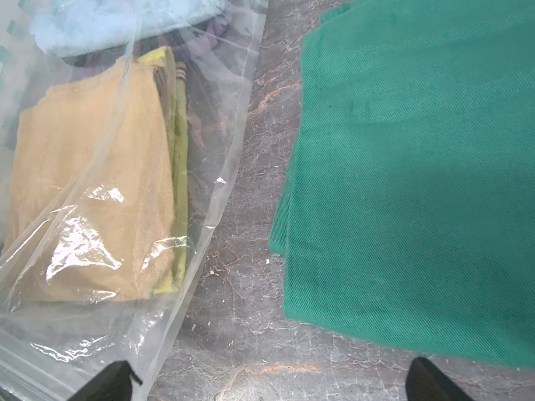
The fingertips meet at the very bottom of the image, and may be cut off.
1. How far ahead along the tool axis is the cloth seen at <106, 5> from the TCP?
14.5in.
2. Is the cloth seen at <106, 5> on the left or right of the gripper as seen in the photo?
Hmm, left.
